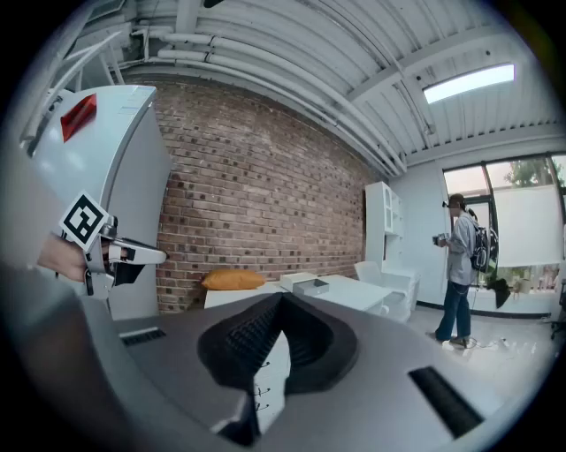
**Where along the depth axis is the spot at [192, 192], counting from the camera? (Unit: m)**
0.762

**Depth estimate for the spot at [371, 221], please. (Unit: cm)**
157.1

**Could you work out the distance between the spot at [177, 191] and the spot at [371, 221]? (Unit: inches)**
80.3

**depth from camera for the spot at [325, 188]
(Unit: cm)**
135.8

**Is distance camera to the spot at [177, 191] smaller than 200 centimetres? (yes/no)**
Yes

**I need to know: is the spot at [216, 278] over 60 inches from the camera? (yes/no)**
No

